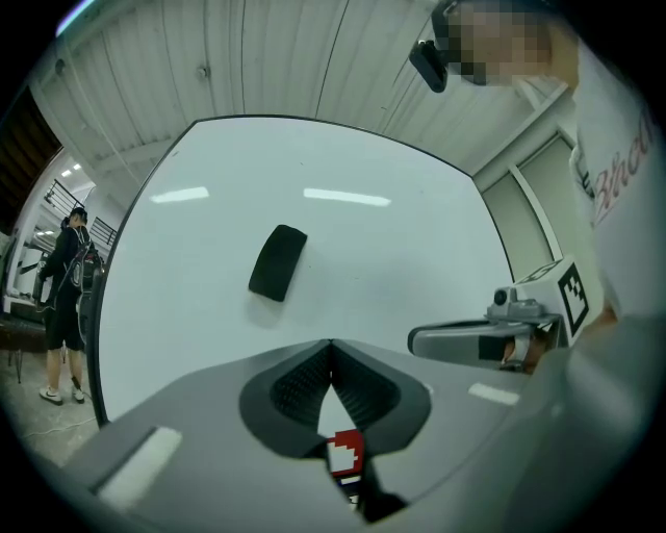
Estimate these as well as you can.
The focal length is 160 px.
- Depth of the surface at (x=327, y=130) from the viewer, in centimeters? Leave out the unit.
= 37.2
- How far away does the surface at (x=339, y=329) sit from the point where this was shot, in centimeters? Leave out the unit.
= 21.8
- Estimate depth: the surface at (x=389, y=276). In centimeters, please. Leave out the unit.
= 26.3
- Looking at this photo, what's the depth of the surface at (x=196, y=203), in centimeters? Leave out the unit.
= 22.8
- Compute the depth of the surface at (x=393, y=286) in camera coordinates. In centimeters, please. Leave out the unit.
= 25.9
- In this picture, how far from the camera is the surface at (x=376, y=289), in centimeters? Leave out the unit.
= 25.0
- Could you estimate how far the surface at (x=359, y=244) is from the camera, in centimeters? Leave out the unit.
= 27.0
